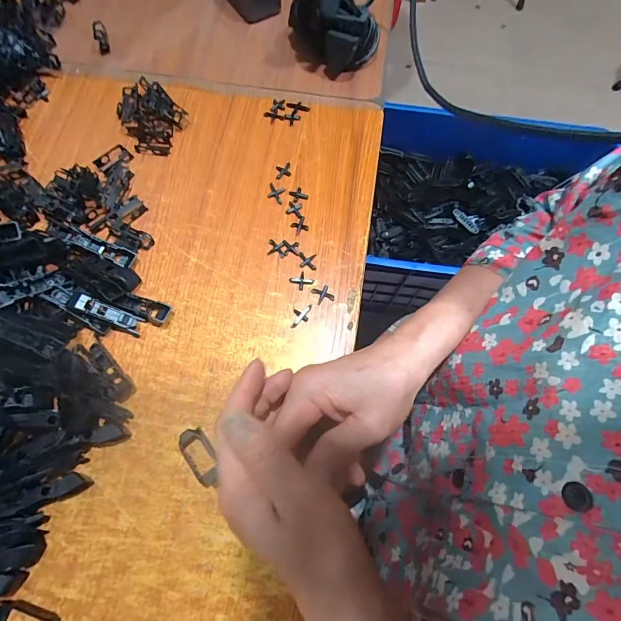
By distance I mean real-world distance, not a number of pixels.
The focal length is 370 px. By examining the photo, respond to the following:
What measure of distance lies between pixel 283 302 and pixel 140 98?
0.311 m

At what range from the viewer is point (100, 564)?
0.296 m

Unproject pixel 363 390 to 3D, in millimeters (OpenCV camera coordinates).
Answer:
(34, 51, 237)

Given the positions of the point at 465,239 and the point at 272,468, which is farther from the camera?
the point at 465,239

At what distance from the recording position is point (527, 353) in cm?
21.7

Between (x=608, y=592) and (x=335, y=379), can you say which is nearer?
(x=608, y=592)

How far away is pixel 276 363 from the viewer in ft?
1.141

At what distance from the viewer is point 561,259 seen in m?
0.234

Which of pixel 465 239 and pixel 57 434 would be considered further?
pixel 465 239

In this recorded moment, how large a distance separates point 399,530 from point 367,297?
65.1cm

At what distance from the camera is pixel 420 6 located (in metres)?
1.450

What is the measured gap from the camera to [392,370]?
0.798ft

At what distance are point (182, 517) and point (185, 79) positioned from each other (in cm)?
50.1

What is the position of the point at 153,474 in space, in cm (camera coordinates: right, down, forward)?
(-13.6, 14.1, 31.9)

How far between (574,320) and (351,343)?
189mm

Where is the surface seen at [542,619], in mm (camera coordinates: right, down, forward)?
(100, 134, 160)

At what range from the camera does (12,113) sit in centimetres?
44.3

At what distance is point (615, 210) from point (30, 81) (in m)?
0.625

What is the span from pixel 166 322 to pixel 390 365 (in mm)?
230

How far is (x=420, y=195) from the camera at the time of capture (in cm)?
91.0

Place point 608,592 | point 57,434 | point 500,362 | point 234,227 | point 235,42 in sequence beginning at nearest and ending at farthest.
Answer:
point 608,592 → point 500,362 → point 57,434 → point 234,227 → point 235,42

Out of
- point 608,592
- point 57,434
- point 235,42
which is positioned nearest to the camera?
point 608,592

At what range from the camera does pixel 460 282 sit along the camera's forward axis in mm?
304
